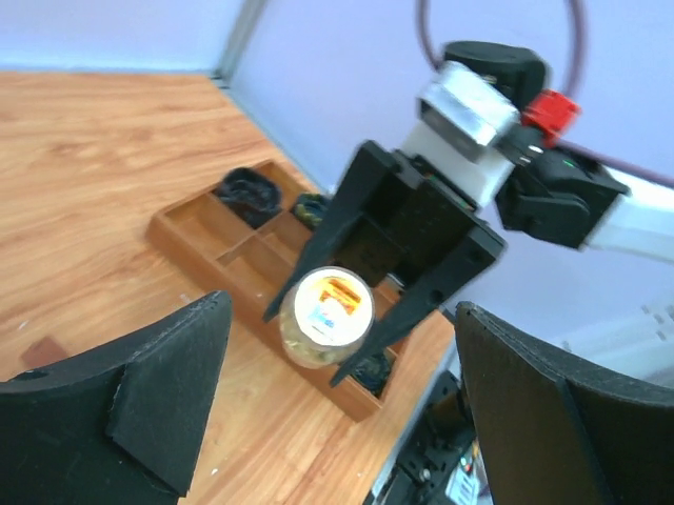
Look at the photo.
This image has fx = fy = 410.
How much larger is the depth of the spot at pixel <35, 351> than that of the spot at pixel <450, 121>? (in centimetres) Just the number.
12.9
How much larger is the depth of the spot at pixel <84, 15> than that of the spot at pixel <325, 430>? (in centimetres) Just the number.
13.2
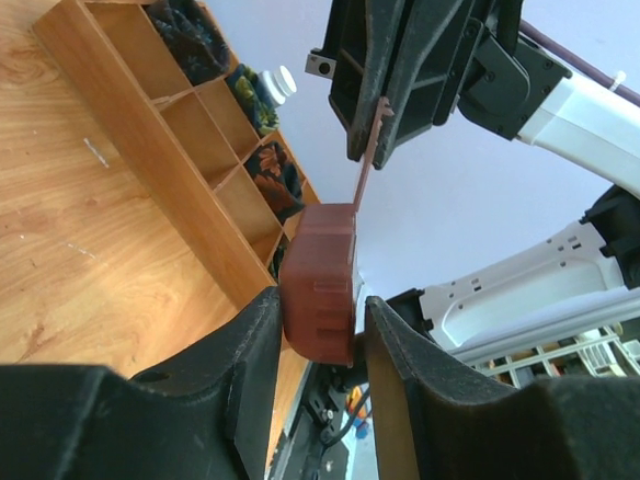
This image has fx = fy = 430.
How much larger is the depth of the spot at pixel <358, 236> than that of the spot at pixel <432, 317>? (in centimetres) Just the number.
34.4
